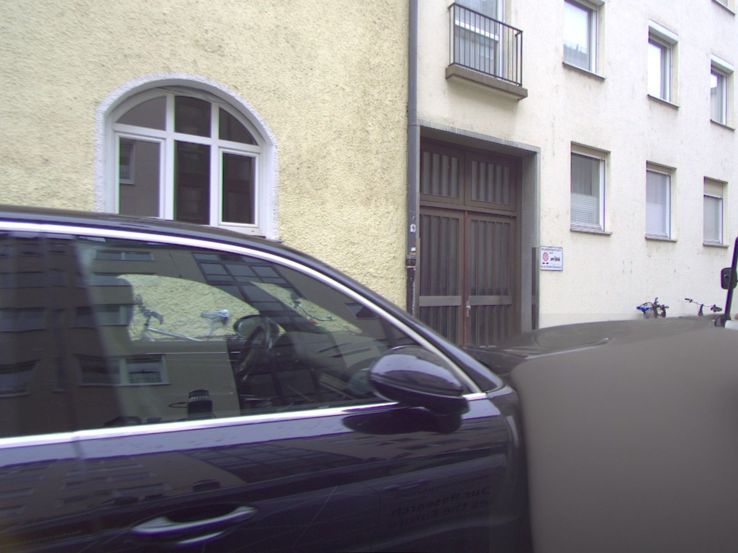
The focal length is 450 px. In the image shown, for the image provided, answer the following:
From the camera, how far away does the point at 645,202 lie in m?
9.56

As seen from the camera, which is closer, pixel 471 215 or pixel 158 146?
pixel 158 146

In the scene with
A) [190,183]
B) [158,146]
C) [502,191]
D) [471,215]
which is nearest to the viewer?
[158,146]

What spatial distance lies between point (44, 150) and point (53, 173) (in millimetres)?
209

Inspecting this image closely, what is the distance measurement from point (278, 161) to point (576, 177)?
6201mm

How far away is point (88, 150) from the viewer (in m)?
4.48

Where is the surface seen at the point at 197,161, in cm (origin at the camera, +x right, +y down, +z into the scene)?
(-390, -251, 1051)

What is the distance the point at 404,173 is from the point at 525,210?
2.63m

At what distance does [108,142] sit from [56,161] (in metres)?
0.59

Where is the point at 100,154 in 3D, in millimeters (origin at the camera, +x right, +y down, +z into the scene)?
(-2683, -1175, 4643)

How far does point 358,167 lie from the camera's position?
5.92 metres

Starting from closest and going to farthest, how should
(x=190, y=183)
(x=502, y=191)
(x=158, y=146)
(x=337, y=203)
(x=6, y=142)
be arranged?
(x=6, y=142), (x=158, y=146), (x=337, y=203), (x=502, y=191), (x=190, y=183)

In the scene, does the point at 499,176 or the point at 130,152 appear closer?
the point at 499,176

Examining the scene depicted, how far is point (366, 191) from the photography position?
5997 millimetres

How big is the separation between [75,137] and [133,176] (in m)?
6.00

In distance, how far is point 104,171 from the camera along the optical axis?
4.73 m

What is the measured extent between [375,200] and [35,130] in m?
3.61

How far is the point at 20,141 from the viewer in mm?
4234

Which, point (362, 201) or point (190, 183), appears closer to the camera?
point (362, 201)

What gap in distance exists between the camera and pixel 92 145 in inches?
177

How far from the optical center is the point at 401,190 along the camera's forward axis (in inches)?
244

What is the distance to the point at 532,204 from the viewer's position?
7.59 m

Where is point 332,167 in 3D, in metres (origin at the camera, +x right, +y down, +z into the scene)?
(-0.46, -1.32, 5.77)
